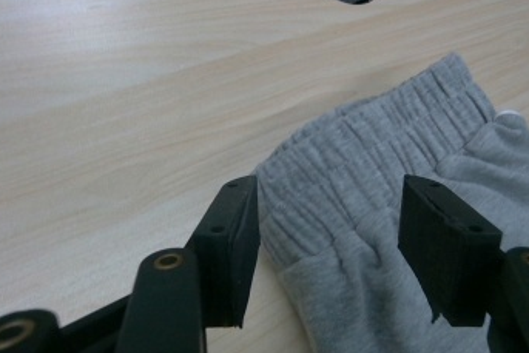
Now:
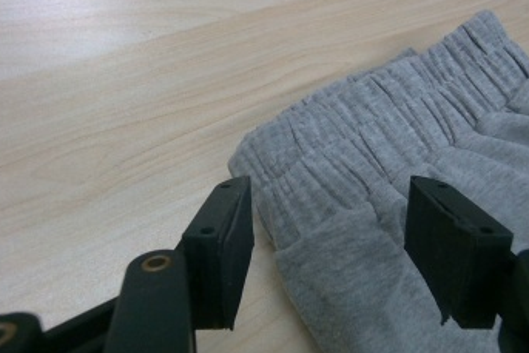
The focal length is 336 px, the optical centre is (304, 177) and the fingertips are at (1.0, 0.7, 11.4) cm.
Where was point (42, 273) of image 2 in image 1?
[95, 274]
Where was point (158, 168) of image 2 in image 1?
[190, 185]
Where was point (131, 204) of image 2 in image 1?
[168, 216]
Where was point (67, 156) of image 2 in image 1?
[113, 174]
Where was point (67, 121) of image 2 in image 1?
[112, 142]
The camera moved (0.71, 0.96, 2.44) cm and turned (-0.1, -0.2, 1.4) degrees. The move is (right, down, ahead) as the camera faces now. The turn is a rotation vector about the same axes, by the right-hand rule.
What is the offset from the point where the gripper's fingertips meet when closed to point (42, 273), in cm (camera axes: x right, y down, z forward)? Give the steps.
Match in image 1: (95, 274)
Lens distortion: small
With the camera's turn undone = (95, 274) rotated by (0.1, 0.2, -1.4) degrees = (99, 278)
Parallax in x = 99 - 42 = 57 px
Pixels from centre = 99 - 304 = -205 px
Depth = (focal length * move right - pixels from centre * move ahead) / parallax = (336 * 0.71 - (-205) * 2.44) / 57 = (238.56 - (-500.2)) / 57 = 738.76 / 57 = 13.0 cm
Right of the camera = (x - centre x) * depth / focal length = (42 - 304) * 13.0 / 336 = -10.1 cm
Down from the camera = (y - centre y) * depth / focal length = (273 - 177) * 13.0 / 336 = 3.7 cm
Offset = (right, down, depth) - fingertips = (-10.1, 3.7, 13.0) - (1.0, 0.7, 11.4) = (-11.1, 3.0, 1.6) cm
Would the fingertips close on that exact spot? no
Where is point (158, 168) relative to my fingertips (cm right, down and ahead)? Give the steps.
Match in image 1: (190, 185)
Lens distortion: small
With the camera's turn undone = (190, 185) rotated by (0.1, 0.2, -1.4) degrees = (192, 187)
Parallax in x = 192 - 158 = 34 px
Pixels from centre = 192 - 304 = -112 px
Depth = (focal length * move right - pixels from centre * move ahead) / parallax = (336 * 0.71 - (-112) * 2.44) / 34 = (238.56 - (-273.28)) / 34 = 511.84 / 34 = 15.1 cm
Right of the camera = (x - centre x) * depth / focal length = (158 - 304) * 15.1 / 336 = -6.6 cm
Down from the camera = (y - centre y) * depth / focal length = (168 - 177) * 15.1 / 336 = -0.4 cm
Offset = (right, down, depth) - fingertips = (-6.6, -0.4, 15.1) - (1.0, 0.7, 11.4) = (-7.6, -1.1, 3.7) cm
Would the fingertips close on that exact spot? no
